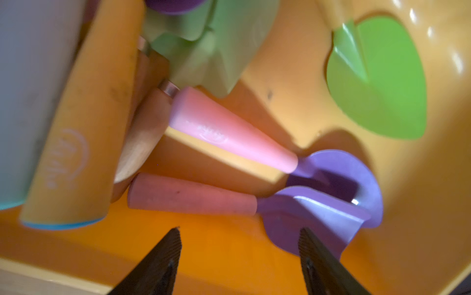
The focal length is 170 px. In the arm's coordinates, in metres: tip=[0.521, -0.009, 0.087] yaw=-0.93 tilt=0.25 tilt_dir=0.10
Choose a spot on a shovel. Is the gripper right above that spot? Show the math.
Shovel: pixel (375, 71)
Going straight down, the gripper lands at: (230, 188)
Error right in the image ≈ 0.115 m
Error up in the image ≈ 0.091 m
Image right, in the arm's axes = (cos(yaw), sin(yaw)) = (cos(-0.93), sin(-0.93)) = (0.598, -0.802)
Image up, in the arm's axes = (-sin(yaw), cos(yaw)) = (0.802, 0.598)
Move = error right · image right + error up · image up = 0.115 · (0.598, -0.802) + 0.091 · (0.802, 0.598) = (0.142, -0.038) m
Goal = tip + move = (0.521, -0.009) + (0.142, -0.038) = (0.663, -0.047) m
Length of the move = √(0.142² + (-0.038)²) = 0.147 m
Lined up (within 0.02 m)? 0.147 ≥ 0.02, so no
